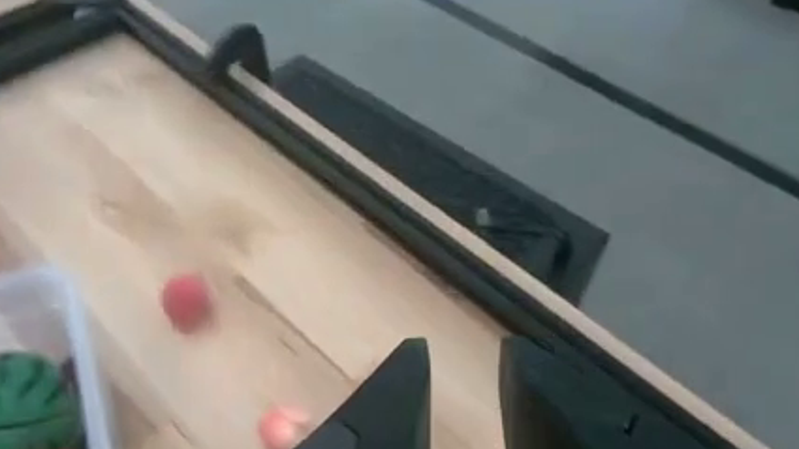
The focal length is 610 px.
The pink berry at [286, 425] is the target; the vertical direction the red berry at [188, 301] needs to travel in the image is down.
Decreasing the gripper's distance from the red berry at [188, 301] requires a lateral move to the left.
The gripper is, relative to the pink berry at [286, 425] in this image, on the right.
